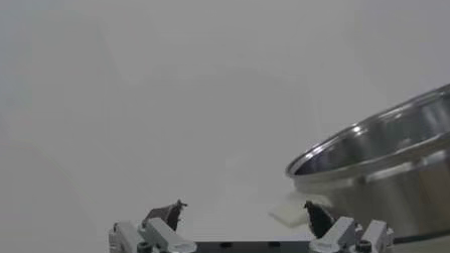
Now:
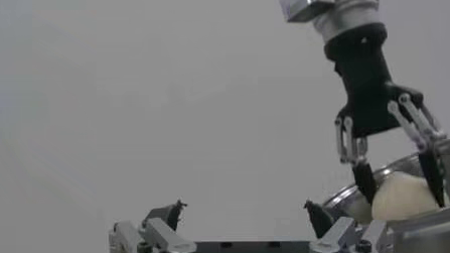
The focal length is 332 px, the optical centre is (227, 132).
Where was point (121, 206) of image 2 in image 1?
[101, 172]
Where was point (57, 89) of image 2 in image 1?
[28, 56]
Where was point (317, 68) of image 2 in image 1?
[293, 30]
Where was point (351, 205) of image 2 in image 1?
[324, 160]
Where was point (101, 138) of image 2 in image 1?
[76, 105]
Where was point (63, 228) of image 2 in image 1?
[44, 196]
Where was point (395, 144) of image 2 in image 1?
[368, 105]
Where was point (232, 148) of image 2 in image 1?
[209, 112]
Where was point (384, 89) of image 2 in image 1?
moved
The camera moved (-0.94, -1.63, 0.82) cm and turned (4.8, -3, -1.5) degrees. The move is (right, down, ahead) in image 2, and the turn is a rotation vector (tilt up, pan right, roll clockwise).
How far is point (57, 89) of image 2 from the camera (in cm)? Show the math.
Same point in image 1: (28, 56)
Lens distortion: small
With the camera's turn undone = (28, 56) rotated by (-4.8, 3, 1.5) degrees = (55, 82)
Parallax in y = 82 − 89 = -7 px, too small to triangulate
Depth by eye ≈ 65.3 cm
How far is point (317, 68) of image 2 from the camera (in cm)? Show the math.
Same point in image 1: (293, 30)
Lens distortion: small
With the camera's turn undone = (293, 30) rotated by (-4.8, 3, 1.5) degrees = (312, 61)
Parallax in y = 61 − 68 = -7 px, too small to triangulate
Depth by eye ≈ 72.4 cm
